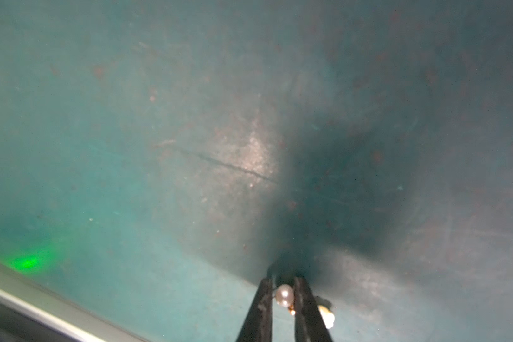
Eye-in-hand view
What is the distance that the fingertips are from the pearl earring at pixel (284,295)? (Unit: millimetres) ~4 millimetres
